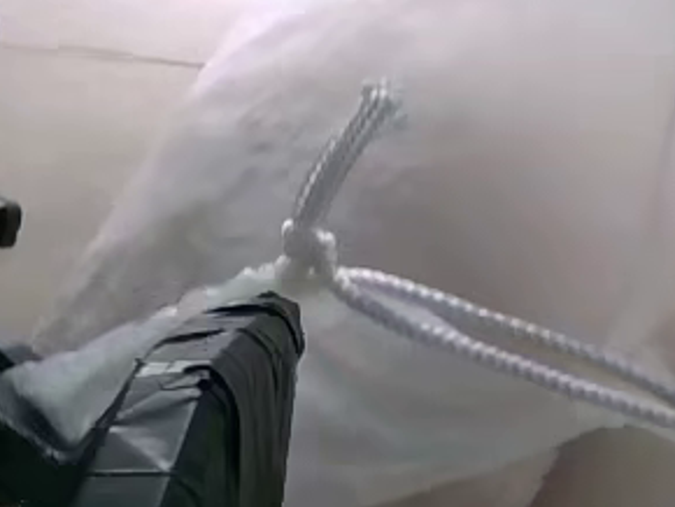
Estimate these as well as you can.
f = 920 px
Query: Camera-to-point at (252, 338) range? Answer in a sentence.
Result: It's roughly 8.6 cm from the lens.
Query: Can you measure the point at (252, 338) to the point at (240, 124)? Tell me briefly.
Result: 11.1 cm or so.
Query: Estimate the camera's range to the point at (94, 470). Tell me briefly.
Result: Maybe 6.6 cm.
